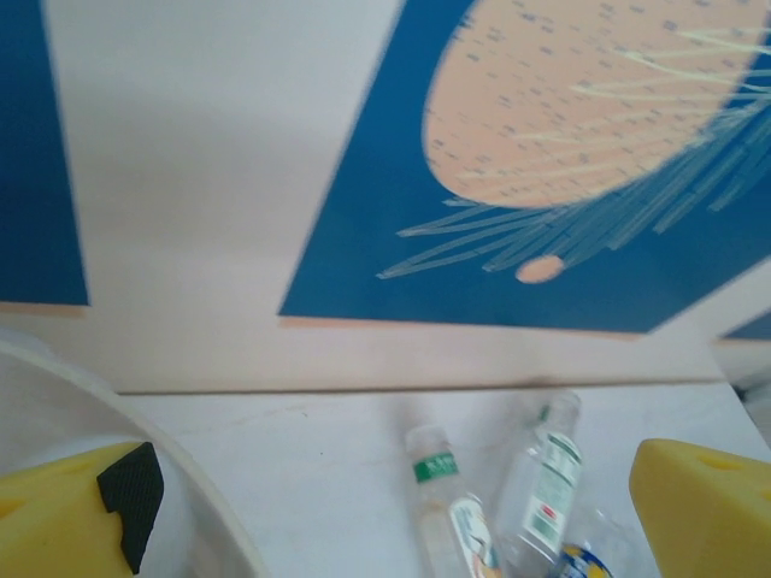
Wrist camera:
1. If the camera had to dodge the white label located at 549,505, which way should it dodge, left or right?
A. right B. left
B.
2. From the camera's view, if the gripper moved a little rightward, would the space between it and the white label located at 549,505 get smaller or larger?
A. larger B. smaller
B.
